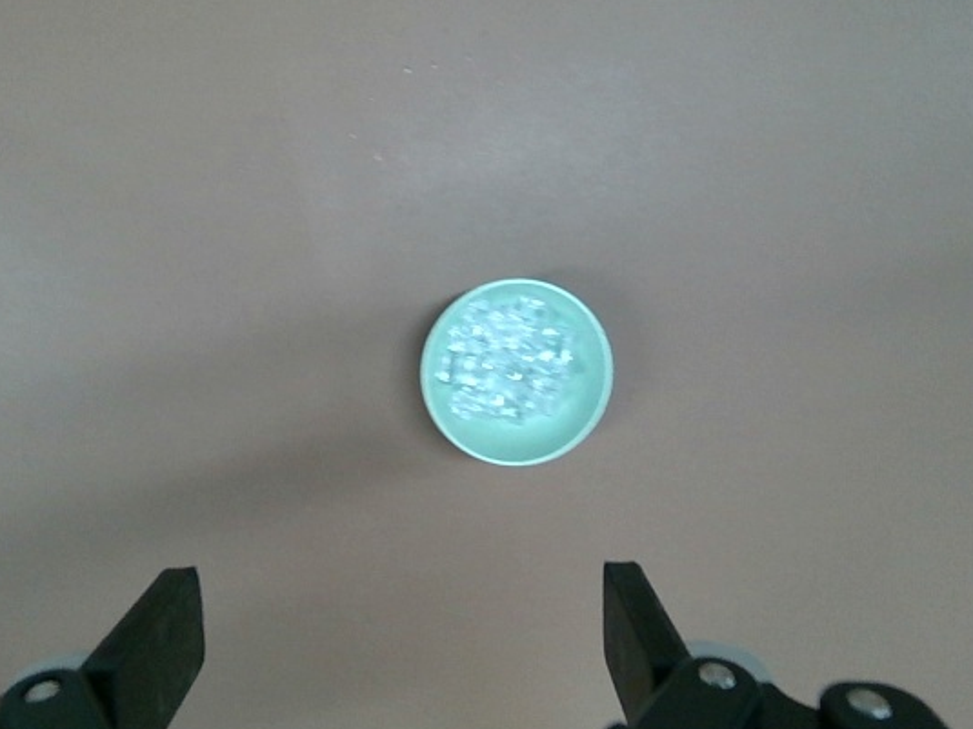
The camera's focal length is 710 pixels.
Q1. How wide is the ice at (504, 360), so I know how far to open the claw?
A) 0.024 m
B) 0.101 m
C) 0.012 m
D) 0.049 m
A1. B

